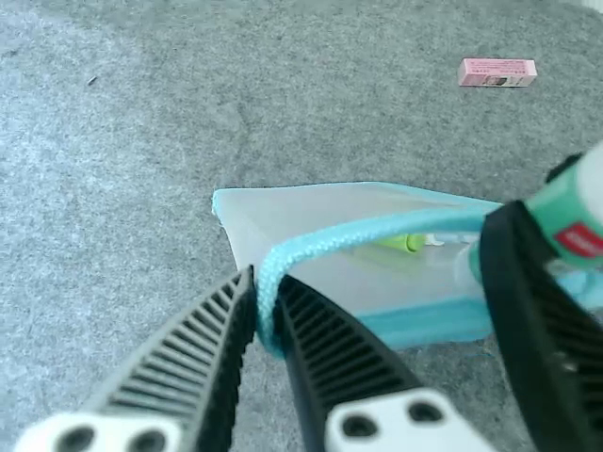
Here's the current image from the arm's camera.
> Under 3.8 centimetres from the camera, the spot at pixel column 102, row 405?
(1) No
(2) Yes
1
